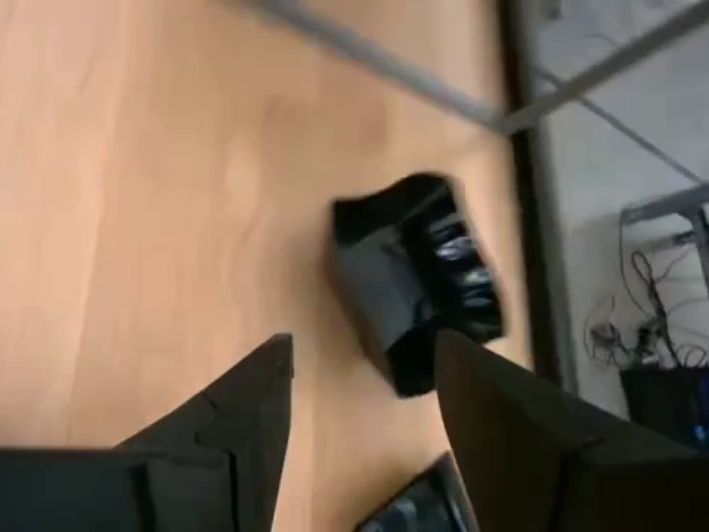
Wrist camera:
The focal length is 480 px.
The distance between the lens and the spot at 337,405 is 20.7 cm.
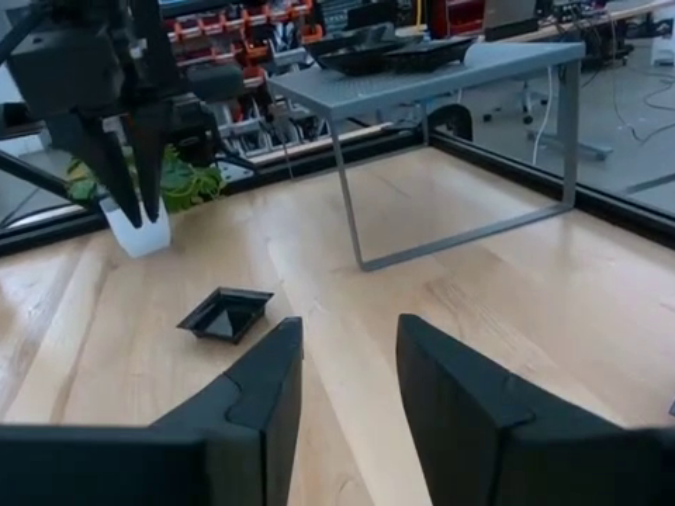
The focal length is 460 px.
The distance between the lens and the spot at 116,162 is 30.3 cm.
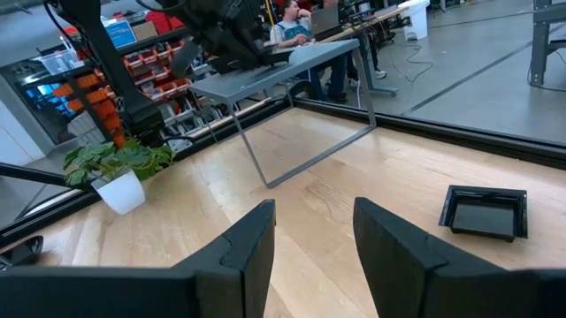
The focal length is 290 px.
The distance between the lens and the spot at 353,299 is 24.0 cm.
